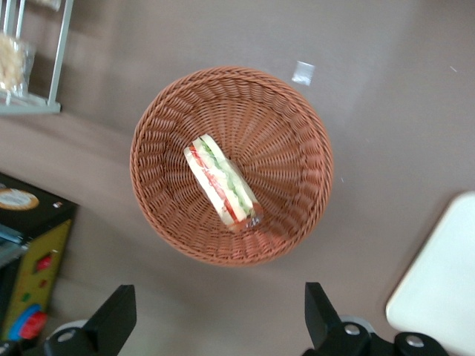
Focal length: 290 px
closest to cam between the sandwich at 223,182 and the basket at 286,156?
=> It looks like the sandwich is nearer.
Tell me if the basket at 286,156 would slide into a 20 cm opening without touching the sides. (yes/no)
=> No
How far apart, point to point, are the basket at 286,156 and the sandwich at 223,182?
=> Close to 12.3 cm.
